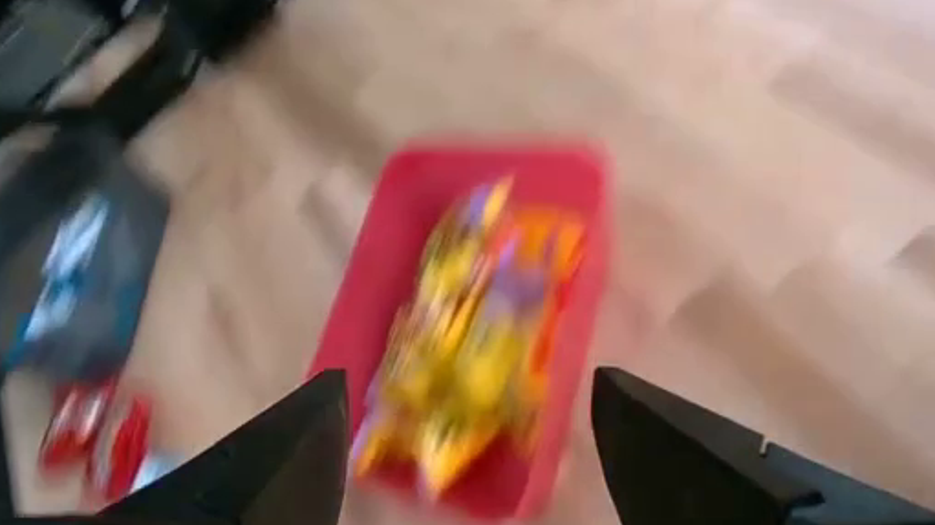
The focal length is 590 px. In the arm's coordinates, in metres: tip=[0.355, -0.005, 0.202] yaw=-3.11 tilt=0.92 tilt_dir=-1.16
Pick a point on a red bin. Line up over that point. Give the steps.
Red bin: pixel (383, 275)
Where the gripper would land: (643, 510)
Offset right in the picture ~ -0.117 m
Offset up in the picture ~ 0.130 m
Picture right, in the arm's axes = (cos(yaw), sin(yaw)) = (cos(-3.11), sin(-3.11)) = (-1.000, -0.032)
Picture up, in the arm's axes = (-sin(yaw), cos(yaw)) = (0.032, -1.000)
Move = offset right * picture right + offset up * picture up = -0.117 * (-1.000, -0.032) + 0.130 * (0.032, -1.000) = (0.121, -0.126) m
Goal = tip + move = (0.355, -0.005) + (0.121, -0.126) = (0.476, -0.131) m
Length of the move = sqrt(0.121**2 + (-0.126)**2) = 0.175 m
Lined up already (within 0.02 m)? 0.175 >= 0.02, so no
